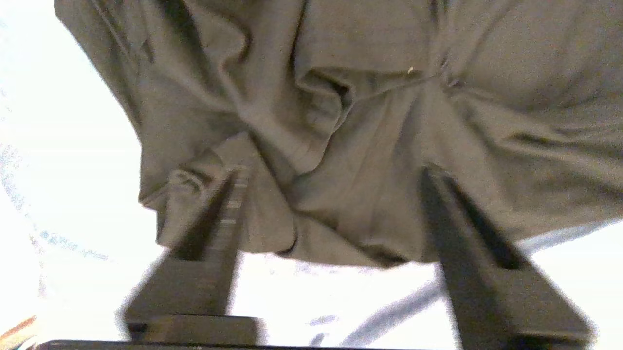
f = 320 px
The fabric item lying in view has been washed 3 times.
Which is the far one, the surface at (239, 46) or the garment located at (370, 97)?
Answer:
The garment located at (370, 97).
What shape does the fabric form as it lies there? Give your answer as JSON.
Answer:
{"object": "fabric", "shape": "irregular, with loose folds and creases"}
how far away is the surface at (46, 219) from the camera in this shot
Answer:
Approx. 18.8cm.
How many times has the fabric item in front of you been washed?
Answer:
It has been washed 3 times.
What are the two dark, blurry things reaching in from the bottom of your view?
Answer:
Your gripper's fingers
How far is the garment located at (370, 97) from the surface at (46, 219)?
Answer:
Approx. 20.7cm.
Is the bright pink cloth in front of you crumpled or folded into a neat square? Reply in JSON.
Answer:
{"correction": "The cloth is not bright pink; it is a dark brownish grey.", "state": "crumpled"}
